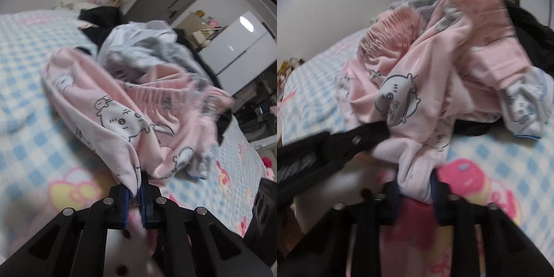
**Work out how far the spot at pixel column 96, row 163 is from the camera's viewpoint.
1: 0.139 m 2: 0.082 m 3: 0.234 m**
1

**How far is the spot at pixel column 101, row 110 from where the picture was taken?
1: 0.034 m 2: 0.109 m 3: 0.061 m 4: 0.195 m**
2

**please estimate depth for the spot at pixel column 127, row 132
1: 0.109 m 2: 0.173 m**
1

**is the spot at pixel column 230, row 148 nearer to camera compared to the spot at pixel column 97, row 141
1: No 2: Yes**
1

**Depth to the spot at pixel column 141, row 174, please.
1: 0.113 m 2: 0.069 m 3: 0.042 m**
1

**Estimate the camera's range to the spot at pixel column 90, row 81.
1: 0.178 m 2: 0.120 m**
2

